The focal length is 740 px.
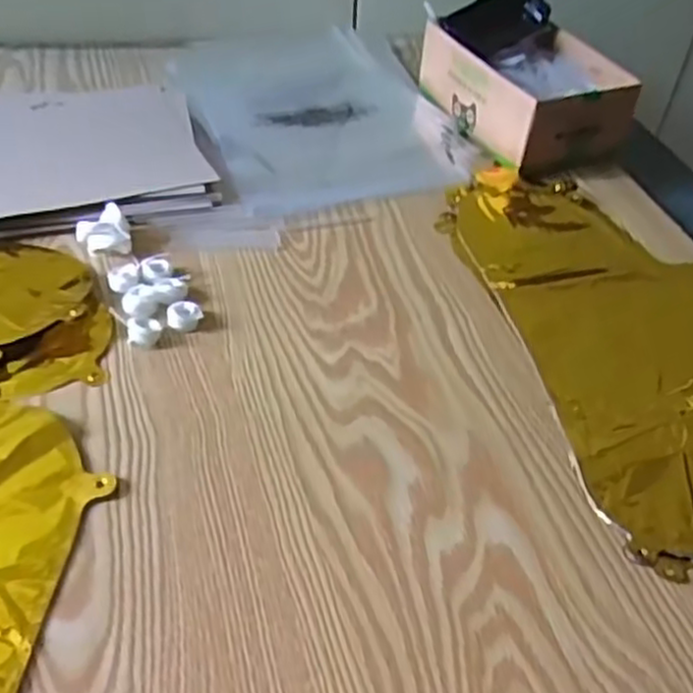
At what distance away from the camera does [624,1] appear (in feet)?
3.482

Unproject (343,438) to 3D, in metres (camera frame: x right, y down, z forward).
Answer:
(-0.002, 0.056, 0.446)

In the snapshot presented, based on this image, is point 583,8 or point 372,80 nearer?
point 372,80

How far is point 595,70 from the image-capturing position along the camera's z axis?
0.712 m

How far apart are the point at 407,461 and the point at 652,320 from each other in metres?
0.232

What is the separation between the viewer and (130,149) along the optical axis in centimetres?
68.0

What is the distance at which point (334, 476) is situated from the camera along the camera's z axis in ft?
1.389

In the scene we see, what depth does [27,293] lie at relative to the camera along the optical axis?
0.520m

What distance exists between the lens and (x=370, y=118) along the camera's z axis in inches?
28.98

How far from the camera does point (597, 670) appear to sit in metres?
0.342

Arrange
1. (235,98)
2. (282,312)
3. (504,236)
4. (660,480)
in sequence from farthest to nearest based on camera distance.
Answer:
(235,98)
(504,236)
(282,312)
(660,480)

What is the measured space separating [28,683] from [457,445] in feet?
0.835

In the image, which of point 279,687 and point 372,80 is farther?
point 372,80

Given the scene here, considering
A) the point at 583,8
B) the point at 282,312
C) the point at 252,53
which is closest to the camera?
the point at 282,312

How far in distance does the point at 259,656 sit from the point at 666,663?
0.200m

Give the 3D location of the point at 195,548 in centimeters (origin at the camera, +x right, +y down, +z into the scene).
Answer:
(-7.8, 10.6, 38.5)

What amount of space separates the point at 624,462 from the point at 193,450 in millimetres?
254

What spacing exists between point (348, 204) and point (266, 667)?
1.327ft

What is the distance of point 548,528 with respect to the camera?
0.404m

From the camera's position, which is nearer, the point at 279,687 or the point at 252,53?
the point at 279,687

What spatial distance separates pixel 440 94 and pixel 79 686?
2.048 feet

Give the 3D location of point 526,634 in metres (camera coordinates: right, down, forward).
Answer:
(0.090, 0.143, 0.355)

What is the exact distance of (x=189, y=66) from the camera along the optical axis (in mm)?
785
